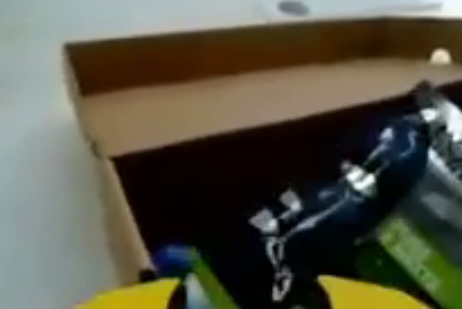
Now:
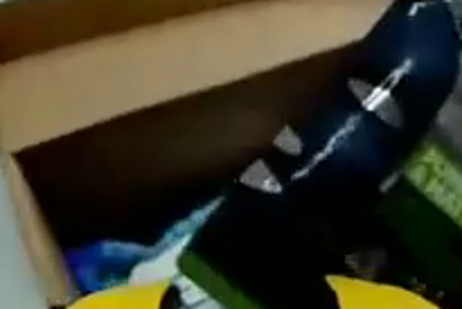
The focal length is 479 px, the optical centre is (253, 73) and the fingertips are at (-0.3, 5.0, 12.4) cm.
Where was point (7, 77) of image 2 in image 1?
[92, 106]
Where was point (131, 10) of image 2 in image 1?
[195, 60]
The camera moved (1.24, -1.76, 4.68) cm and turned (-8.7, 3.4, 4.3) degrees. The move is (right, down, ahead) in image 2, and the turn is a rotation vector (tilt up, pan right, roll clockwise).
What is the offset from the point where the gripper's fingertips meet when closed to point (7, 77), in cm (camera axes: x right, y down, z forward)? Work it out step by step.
Same point in image 1: (92, 106)
Lens distortion: too large to triangulate
Depth by eye: about 24.4 cm
Right of the camera: about -13.8 cm
Down from the camera: about 0.3 cm
Offset = (right, down, depth) - fingertips = (-13.8, 0.3, 24.4) - (-0.3, 5.0, 12.4) = (-13.5, -4.7, 12.0) cm
Would closing now pinch that exact spot? no
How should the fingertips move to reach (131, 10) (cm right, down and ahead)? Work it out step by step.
Same point in image 1: (195, 60)
Lens distortion: too large to triangulate
Depth by eye: about 31.6 cm
Right of the camera: about -8.2 cm
Down from the camera: about -4.3 cm
Offset = (right, down, depth) - fingertips = (-8.2, -4.3, 31.6) - (-0.3, 5.0, 12.4) = (-7.9, -9.3, 19.2) cm
Would closing now pinch that exact spot? no
